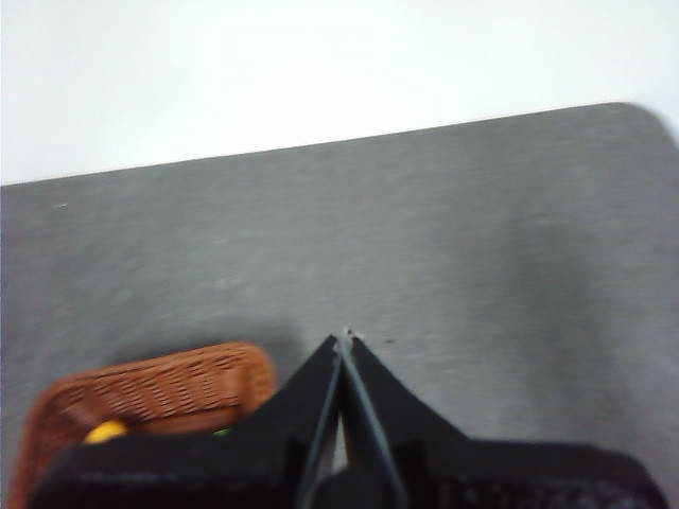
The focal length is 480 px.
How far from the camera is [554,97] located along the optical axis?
58.0 cm

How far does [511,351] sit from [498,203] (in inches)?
7.04

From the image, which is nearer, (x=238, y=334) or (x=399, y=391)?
(x=399, y=391)

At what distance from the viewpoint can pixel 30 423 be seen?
36.7cm

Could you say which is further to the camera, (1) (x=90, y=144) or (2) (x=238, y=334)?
(1) (x=90, y=144)

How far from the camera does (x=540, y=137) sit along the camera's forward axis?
59.6 cm

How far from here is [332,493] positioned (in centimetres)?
7.0

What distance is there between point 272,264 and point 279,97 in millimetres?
189

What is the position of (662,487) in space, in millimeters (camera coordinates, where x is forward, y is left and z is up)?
(374, -247, -185)

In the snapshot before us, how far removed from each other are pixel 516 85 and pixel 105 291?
20.16 inches

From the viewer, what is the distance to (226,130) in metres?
0.571

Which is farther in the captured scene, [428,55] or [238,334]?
[428,55]

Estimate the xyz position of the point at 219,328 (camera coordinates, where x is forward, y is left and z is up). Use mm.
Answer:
(477, 128, -75)

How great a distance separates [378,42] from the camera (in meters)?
0.495

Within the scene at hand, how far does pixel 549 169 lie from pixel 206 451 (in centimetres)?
58.3

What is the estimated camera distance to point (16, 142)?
0.551 meters

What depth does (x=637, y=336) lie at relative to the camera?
1.455ft
